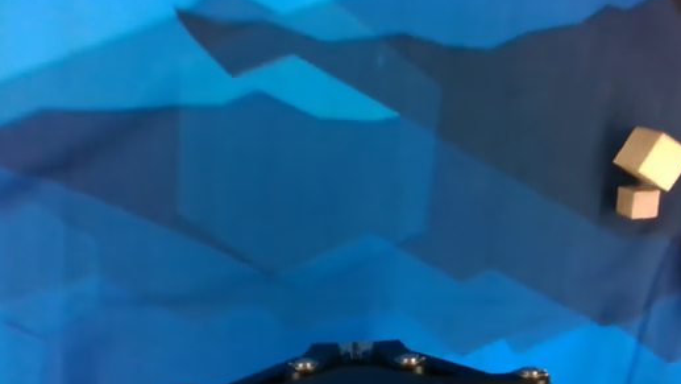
Give an estimate of the distance between the cube at (x=653, y=159) and pixel (x=84, y=188).
a) 374 mm b) 617 mm

a

In this photo, does the cube at (x=653, y=159) lie less than 200 mm from the point the shot was taken from?
a) No b) Yes

a

If I'm looking through this camera, how far away is pixel (x=133, y=36)?
a) 368 mm b) 149 mm c) 234 mm d) 576 mm

a

